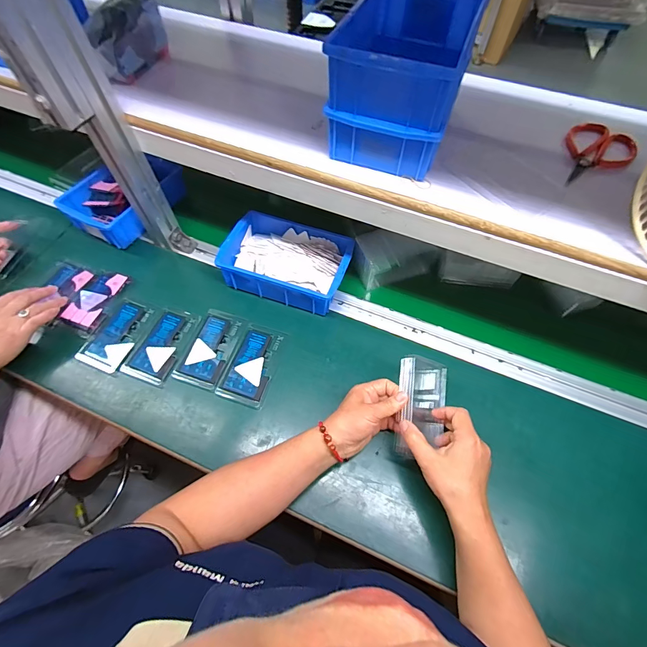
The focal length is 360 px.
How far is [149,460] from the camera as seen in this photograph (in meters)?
1.102

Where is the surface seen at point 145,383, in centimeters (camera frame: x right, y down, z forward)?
(-26.4, 8.9, 53.1)

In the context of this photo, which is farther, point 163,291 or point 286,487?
point 163,291

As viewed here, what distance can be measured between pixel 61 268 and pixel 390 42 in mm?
617

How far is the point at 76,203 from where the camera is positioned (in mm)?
657

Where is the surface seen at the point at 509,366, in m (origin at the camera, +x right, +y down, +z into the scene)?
(0.291, 0.068, 0.555)

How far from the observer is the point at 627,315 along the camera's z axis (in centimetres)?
70.6

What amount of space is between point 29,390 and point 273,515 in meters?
0.535

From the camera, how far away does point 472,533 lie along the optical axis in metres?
0.371

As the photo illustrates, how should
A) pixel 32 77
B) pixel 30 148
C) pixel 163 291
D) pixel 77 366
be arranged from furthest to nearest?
pixel 30 148
pixel 163 291
pixel 77 366
pixel 32 77

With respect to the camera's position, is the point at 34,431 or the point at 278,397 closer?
the point at 278,397

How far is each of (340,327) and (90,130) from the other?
1.443ft

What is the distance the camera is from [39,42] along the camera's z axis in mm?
365

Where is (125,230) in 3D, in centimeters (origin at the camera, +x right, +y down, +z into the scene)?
(-35.2, -16.5, 63.5)

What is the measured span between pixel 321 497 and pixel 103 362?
14.85 inches

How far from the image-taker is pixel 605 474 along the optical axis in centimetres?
47.4

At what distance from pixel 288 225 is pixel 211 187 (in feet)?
0.747

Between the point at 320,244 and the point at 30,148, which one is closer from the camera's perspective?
the point at 320,244

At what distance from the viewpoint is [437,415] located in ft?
1.517

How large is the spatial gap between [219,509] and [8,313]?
1.403 ft

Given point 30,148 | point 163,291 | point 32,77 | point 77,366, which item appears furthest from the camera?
point 30,148

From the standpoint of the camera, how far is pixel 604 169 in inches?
16.73

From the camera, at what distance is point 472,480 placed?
386mm
